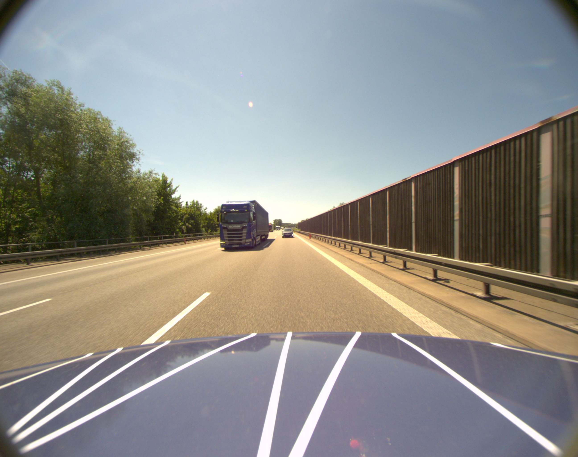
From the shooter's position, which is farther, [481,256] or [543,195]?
[481,256]

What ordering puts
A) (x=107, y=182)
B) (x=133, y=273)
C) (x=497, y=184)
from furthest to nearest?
(x=107, y=182) > (x=133, y=273) > (x=497, y=184)

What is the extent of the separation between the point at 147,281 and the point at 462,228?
9826 mm

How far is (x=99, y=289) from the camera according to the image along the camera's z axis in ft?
20.3

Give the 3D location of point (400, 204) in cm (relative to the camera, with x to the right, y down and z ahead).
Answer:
(474, -114, 876)

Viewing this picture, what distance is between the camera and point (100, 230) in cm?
1797

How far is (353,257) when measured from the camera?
33.7 ft

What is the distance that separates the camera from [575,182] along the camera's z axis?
3.44 m

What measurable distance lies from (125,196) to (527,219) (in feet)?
87.2

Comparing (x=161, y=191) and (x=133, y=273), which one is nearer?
(x=133, y=273)

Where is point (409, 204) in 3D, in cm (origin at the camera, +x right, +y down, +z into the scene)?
(471, -104, 802)

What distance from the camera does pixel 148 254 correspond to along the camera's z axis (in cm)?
1568

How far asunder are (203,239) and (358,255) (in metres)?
28.8

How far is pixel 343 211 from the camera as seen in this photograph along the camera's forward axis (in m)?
17.4

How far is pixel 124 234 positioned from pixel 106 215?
282cm

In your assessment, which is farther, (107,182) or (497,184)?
(107,182)

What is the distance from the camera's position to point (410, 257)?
816 centimetres

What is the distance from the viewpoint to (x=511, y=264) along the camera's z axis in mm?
4479

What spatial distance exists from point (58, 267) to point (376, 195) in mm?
17513

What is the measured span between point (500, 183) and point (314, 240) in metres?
18.4

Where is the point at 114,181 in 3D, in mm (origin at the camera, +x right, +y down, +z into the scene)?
(-15832, -4377, 18261)

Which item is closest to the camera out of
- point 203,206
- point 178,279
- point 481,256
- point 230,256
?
point 481,256

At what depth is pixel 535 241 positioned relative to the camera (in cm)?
399
